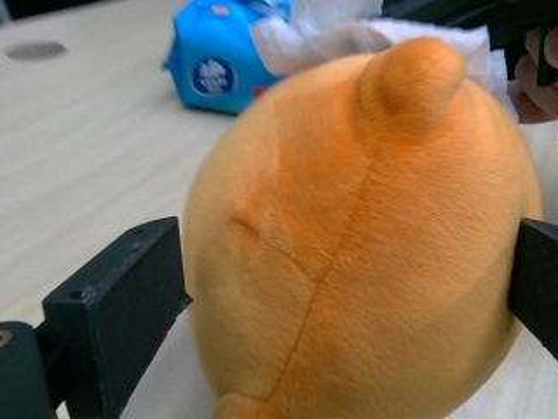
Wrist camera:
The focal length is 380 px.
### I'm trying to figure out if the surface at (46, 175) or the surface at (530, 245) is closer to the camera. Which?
The nearer to the camera, of the surface at (46, 175) and the surface at (530, 245), is the surface at (530, 245).

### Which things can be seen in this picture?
An orange plush, a blue packet, a white wipe, black gripper jaws, part of a hand and a light tabletop are in view.

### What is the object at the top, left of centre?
A blue packet

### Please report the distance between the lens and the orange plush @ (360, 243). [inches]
The distance from the camera to the orange plush @ (360, 243) comes out to 3.3 inches.

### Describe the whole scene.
A round orange plush fills the middle of the view, between two black gripper jaws. Behind it, a blue packet and a crumpled white wipe are on a pale wood-look table. Part of a hand and something black show at the upper right.

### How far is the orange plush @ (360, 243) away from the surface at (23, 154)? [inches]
distance from the orange plush @ (360, 243) to the surface at (23, 154) is roughly 10.3 inches

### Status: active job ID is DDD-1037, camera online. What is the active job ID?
The active job ID is DDD-1037.

